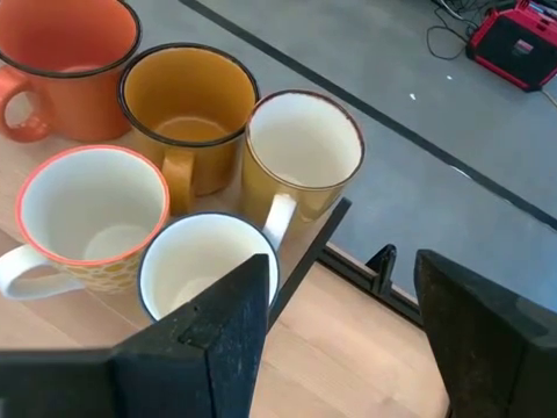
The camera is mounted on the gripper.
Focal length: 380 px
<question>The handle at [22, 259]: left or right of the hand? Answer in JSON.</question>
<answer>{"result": "left"}</answer>
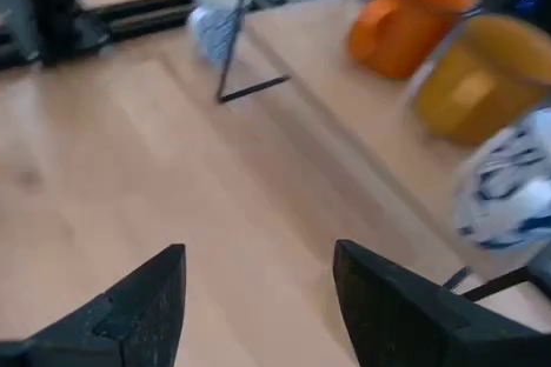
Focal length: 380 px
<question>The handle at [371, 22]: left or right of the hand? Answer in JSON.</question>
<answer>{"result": "right"}</answer>
